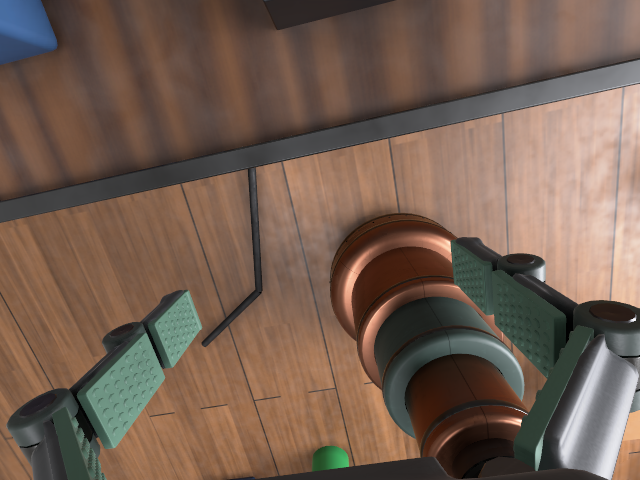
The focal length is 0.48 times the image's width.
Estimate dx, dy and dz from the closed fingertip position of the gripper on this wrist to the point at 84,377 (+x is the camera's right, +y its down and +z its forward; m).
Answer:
(-0.083, 0.024, -0.057)

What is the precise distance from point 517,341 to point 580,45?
0.963ft

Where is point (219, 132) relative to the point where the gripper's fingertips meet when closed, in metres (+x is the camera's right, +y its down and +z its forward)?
(-0.093, -0.124, 0.126)

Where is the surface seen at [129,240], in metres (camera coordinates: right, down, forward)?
(-0.755, 0.002, 1.256)

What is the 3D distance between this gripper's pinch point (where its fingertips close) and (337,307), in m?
0.97

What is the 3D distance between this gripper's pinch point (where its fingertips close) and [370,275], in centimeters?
80.9

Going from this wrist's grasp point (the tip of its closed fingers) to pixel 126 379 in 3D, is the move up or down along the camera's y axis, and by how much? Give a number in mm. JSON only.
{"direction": "down", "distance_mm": 27}

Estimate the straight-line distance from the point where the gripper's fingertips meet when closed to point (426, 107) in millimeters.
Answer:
194

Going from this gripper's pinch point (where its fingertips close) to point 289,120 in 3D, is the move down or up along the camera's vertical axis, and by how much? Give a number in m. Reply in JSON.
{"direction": "up", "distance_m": 0.134}

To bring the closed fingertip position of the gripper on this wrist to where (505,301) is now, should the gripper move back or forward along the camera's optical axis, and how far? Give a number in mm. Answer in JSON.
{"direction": "back", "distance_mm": 56}

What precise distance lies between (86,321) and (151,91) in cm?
146.8

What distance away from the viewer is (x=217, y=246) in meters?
1.25

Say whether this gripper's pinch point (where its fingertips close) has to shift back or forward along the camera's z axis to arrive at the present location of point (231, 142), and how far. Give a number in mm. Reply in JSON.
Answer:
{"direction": "forward", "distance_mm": 129}

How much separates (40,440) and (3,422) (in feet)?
7.34

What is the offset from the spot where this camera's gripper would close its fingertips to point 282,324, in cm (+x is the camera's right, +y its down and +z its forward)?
(-16.0, 33.6, 118.3)

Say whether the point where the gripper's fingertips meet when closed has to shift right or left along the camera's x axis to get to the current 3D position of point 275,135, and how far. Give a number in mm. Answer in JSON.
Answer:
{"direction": "left", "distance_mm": 41}

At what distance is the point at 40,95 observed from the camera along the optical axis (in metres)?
0.29

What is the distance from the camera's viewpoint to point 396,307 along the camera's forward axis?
2.599 feet

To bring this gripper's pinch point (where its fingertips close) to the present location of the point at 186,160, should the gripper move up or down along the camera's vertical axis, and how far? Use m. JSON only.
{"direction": "up", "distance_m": 0.097}

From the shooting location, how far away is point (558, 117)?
108.3 centimetres
